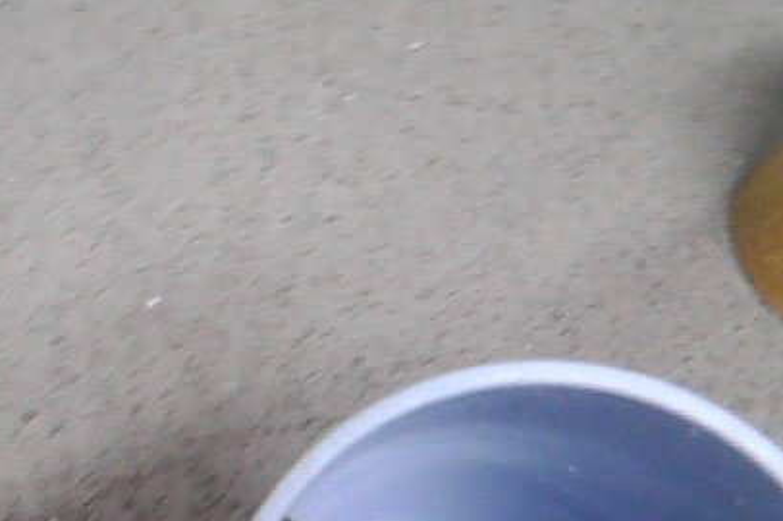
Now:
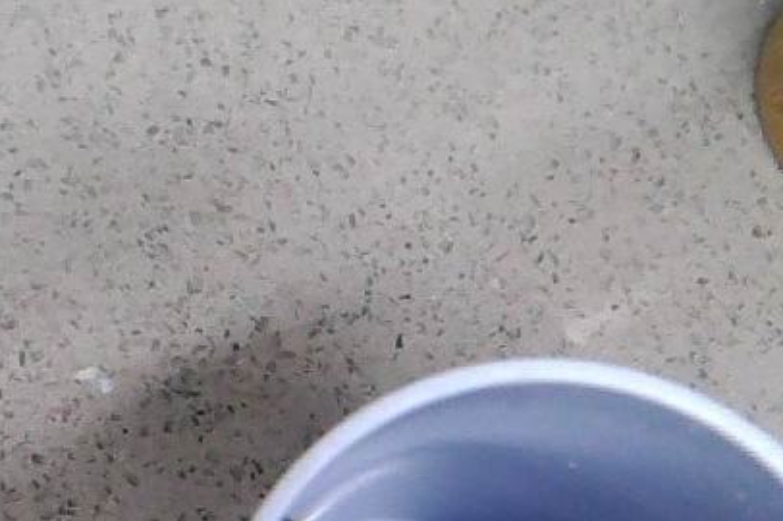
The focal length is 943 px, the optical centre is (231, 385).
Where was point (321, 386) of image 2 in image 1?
hidden
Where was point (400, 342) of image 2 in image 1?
hidden
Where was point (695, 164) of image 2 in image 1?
[683, 274]
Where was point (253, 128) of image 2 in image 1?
[357, 223]
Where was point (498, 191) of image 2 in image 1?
[535, 281]
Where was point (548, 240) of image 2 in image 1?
[571, 319]
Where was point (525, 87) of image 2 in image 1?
[557, 209]
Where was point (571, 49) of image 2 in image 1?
[592, 185]
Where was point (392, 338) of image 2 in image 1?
hidden
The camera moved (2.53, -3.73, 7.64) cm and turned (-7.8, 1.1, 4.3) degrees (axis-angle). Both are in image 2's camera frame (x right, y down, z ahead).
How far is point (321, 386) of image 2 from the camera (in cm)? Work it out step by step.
Same point in image 1: hidden, so can't triangulate
Estimated depth ≈ 22.0 cm
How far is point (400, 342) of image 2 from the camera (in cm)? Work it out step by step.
Same point in image 1: hidden, so can't triangulate
Estimated depth ≈ 22.5 cm
